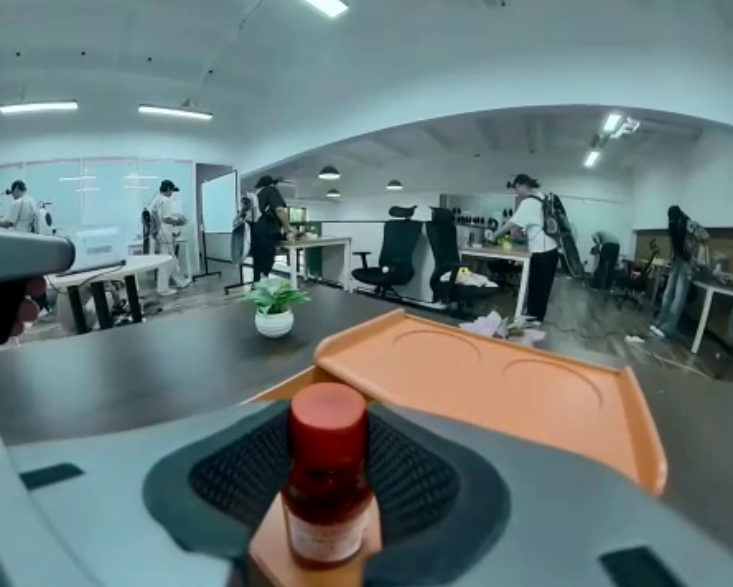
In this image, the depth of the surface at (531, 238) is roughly 2.45 m.
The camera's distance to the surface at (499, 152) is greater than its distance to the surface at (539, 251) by 2.06 m.
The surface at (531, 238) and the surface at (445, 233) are 1.00 m apart.
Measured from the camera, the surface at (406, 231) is 2.63 m away.
